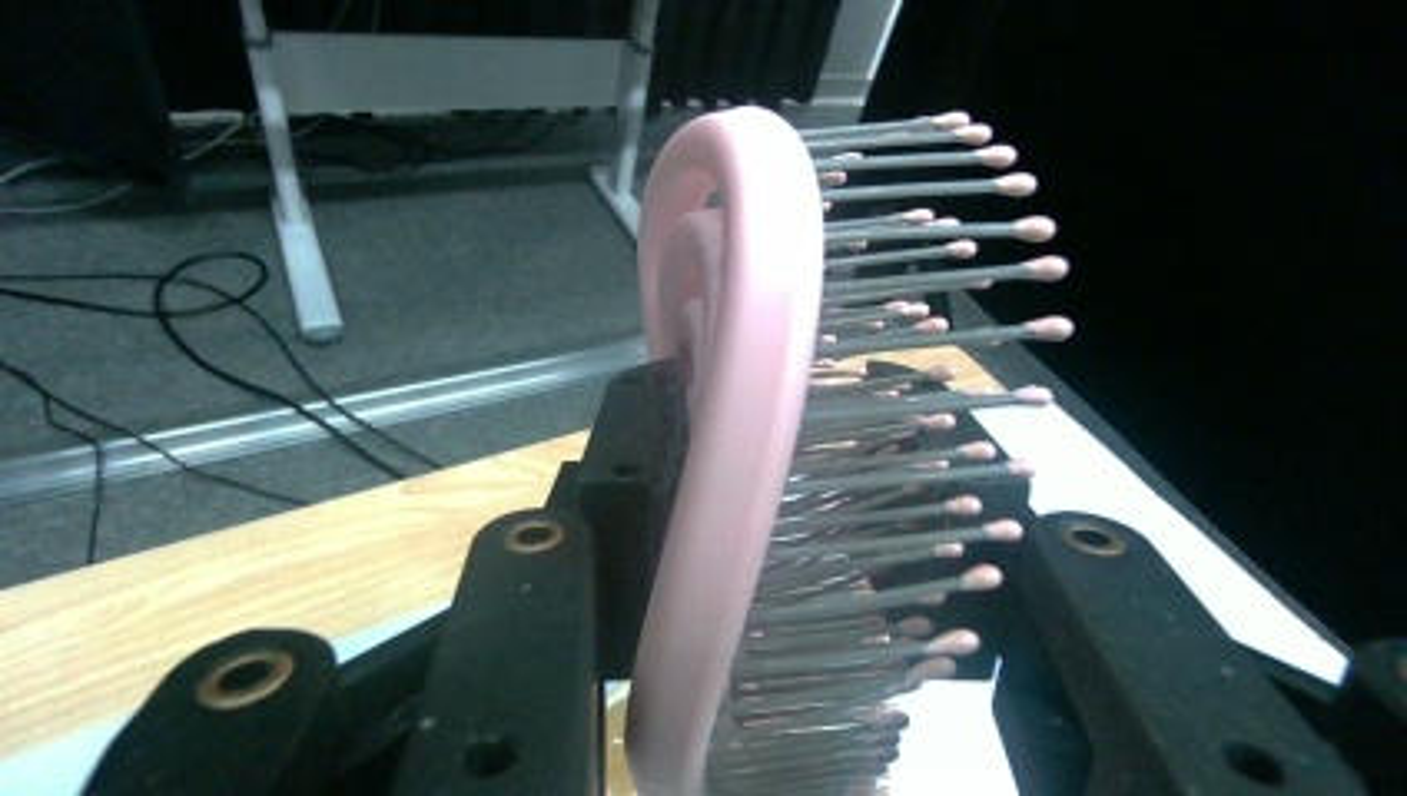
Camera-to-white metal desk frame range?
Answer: 1.336 metres
